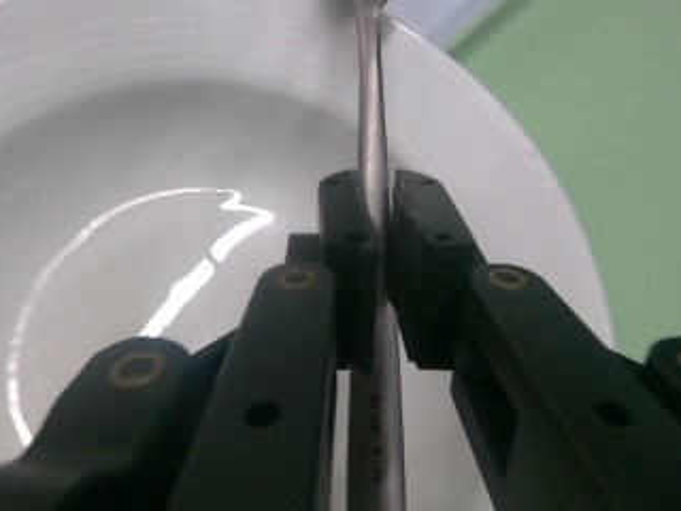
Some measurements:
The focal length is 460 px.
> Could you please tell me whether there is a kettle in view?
No, there is no kettle in view.
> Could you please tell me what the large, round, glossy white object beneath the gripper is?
It looks like a white plate or shallow dish.
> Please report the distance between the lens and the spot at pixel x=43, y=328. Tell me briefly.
Roughly 12.6 cm from the viewpoint.
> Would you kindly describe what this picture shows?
A black two-fingered gripper holds the thin metal handle of a utensil over a shiny white plate, with a green surface visible on the right.
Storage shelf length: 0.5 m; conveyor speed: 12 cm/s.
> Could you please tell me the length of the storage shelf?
The storage shelf is 0.5 m long.
